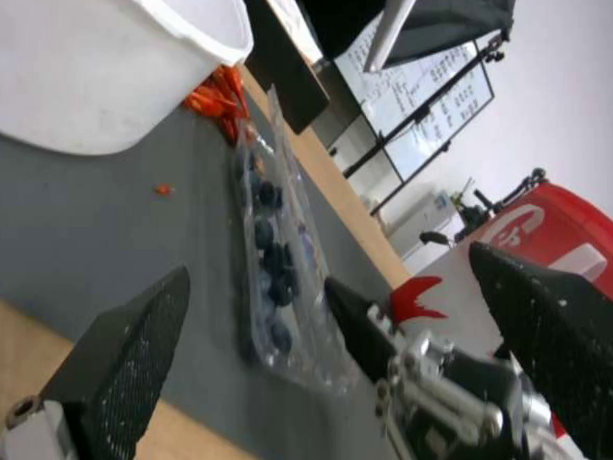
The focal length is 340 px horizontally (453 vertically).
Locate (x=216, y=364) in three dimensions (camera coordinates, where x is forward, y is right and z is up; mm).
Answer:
(200, -55, -61)

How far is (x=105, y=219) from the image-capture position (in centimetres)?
17.9

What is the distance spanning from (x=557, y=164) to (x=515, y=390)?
3.40 meters

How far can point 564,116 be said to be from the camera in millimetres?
2704

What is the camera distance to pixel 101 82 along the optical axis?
140 millimetres

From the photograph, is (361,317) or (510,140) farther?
(510,140)

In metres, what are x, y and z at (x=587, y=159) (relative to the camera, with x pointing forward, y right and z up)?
(2.870, 2.375, 0.446)

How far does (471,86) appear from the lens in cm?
244.8

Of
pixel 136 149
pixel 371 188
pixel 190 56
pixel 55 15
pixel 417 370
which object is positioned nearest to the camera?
pixel 55 15

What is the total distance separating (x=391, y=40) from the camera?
3.027 ft

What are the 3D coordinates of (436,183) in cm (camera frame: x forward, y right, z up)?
(292.3, 111.9, 29.9)

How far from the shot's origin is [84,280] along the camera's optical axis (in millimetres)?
154

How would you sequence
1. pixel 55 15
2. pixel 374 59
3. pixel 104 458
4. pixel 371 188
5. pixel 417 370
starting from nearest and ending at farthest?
pixel 104 458
pixel 55 15
pixel 417 370
pixel 374 59
pixel 371 188

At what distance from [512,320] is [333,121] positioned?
8.451 feet

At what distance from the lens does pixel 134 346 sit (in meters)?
0.08

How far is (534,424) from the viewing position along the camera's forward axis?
196mm

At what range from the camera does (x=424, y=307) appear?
54.2cm

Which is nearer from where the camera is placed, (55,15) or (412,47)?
(55,15)

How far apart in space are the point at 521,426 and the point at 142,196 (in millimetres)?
244

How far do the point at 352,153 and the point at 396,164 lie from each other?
352 mm

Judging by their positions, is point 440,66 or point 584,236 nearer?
point 584,236

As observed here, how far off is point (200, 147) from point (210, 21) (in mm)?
87

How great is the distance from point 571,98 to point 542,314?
3.35 m
